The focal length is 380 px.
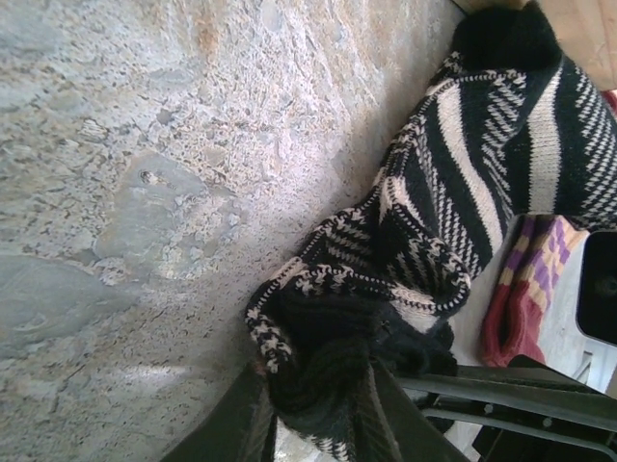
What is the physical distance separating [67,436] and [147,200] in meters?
0.045

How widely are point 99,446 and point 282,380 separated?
37 millimetres

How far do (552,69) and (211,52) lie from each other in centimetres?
9.7

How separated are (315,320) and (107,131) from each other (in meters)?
0.057

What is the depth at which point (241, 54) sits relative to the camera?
3.09 inches

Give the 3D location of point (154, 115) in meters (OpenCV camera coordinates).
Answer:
(-0.028, -0.021, 0.069)

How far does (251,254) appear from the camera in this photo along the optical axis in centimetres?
8.9

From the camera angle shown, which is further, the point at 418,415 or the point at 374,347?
the point at 374,347

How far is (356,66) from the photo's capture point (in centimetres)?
10.3

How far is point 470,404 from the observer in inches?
4.15

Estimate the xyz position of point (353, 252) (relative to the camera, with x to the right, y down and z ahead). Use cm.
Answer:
(1.3, 0.5, 10.4)

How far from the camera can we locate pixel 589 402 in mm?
107

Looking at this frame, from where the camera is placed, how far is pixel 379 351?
0.085m

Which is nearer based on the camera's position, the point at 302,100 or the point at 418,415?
the point at 418,415

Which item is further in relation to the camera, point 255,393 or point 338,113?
point 338,113

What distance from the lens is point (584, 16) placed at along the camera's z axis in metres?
0.130

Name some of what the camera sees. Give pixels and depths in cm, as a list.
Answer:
- striped sock [463, 173]: 12.2 cm

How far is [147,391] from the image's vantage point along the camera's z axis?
3.01 inches
